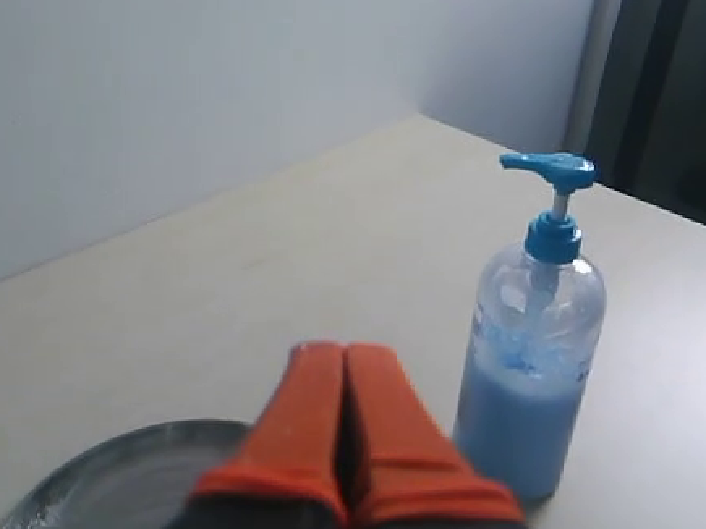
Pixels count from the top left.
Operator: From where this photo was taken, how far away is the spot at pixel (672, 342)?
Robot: 782 mm
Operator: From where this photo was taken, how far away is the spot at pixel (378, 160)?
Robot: 1063 mm
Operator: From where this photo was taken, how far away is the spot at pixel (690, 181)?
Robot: 2639 mm
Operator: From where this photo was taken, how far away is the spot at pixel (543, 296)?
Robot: 528 mm
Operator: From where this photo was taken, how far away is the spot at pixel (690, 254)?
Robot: 919 mm
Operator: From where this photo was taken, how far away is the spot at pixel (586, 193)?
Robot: 1030 mm
